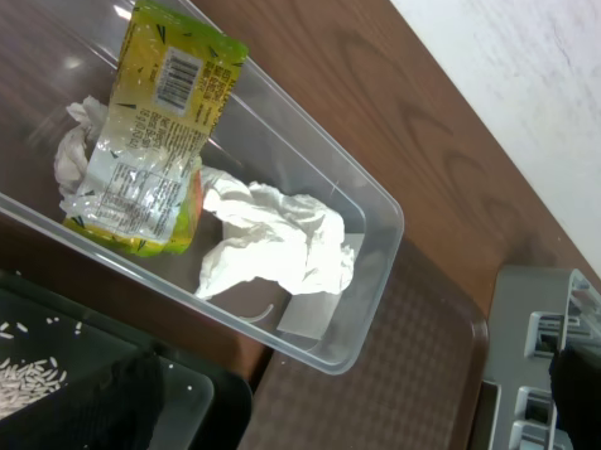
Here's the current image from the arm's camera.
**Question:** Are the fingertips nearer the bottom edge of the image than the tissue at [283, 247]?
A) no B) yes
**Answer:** B

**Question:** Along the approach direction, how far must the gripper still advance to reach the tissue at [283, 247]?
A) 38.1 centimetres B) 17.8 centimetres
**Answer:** B

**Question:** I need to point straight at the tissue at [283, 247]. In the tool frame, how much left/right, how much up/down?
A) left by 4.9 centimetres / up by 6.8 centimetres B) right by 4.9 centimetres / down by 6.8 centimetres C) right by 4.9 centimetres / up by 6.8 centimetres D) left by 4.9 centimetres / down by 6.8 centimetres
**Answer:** D

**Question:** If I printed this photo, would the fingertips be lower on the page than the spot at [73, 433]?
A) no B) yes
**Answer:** A

